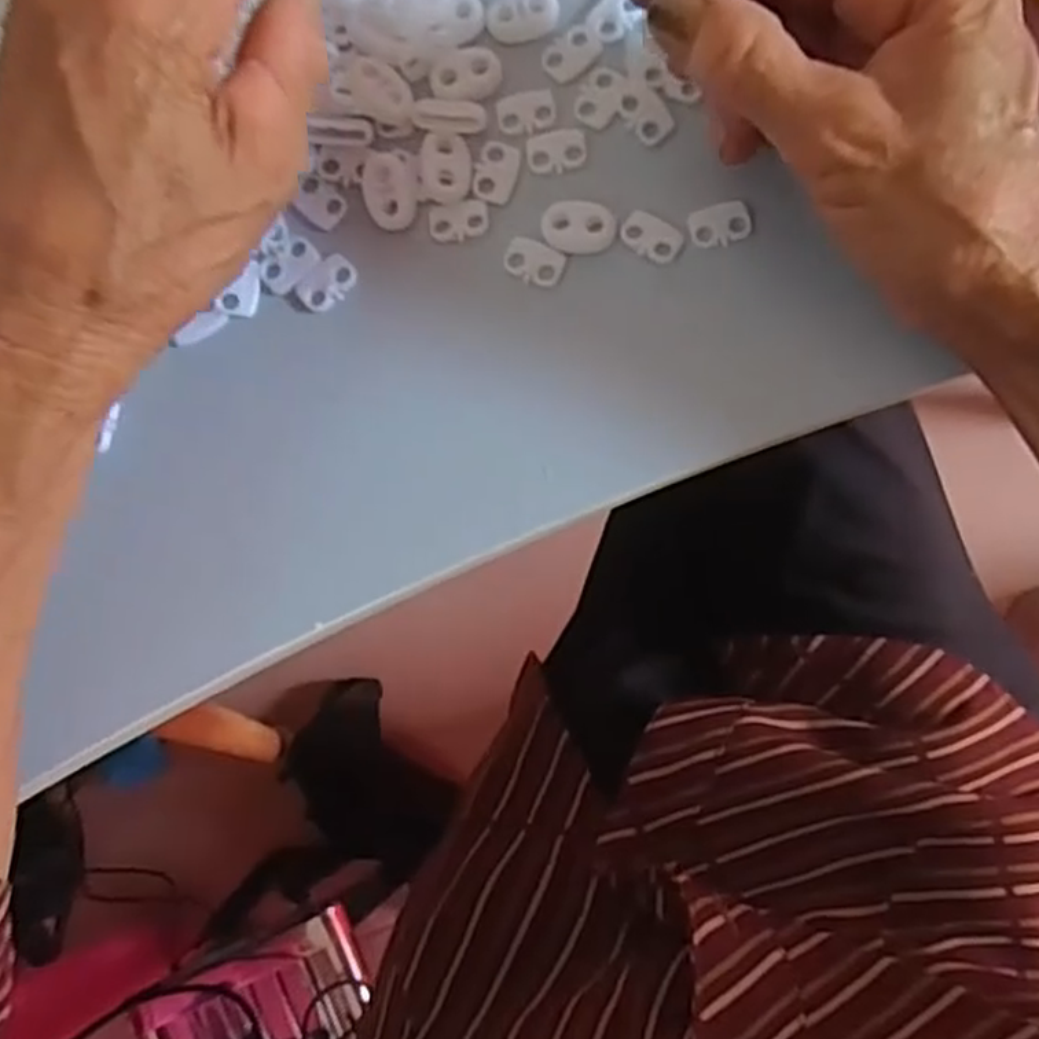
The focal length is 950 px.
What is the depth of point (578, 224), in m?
0.279
